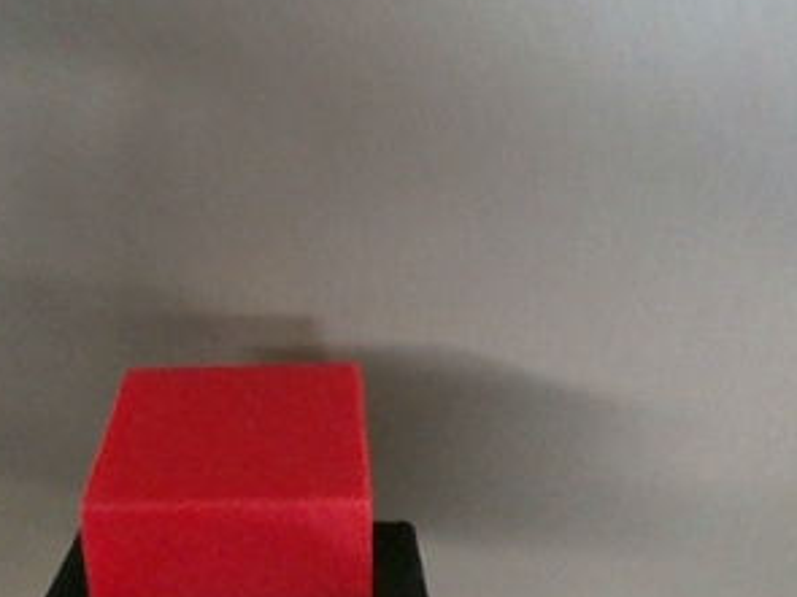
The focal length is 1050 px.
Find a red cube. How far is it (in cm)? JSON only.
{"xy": [233, 544], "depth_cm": 12.3}
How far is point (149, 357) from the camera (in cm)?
17.0
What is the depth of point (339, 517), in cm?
12.3
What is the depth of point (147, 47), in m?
0.15
